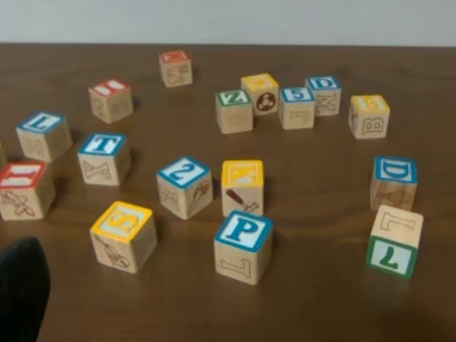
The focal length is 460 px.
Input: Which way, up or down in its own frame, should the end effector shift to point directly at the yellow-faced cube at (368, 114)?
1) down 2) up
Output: 1) down
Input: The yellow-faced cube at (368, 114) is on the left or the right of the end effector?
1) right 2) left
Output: 1) right
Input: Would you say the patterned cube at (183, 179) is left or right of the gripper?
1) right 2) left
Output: 2) left
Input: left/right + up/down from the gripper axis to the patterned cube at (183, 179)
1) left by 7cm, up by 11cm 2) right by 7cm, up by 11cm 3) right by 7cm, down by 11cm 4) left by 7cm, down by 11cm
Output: 4) left by 7cm, down by 11cm
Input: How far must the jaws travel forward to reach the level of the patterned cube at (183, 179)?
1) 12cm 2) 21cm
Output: 2) 21cm
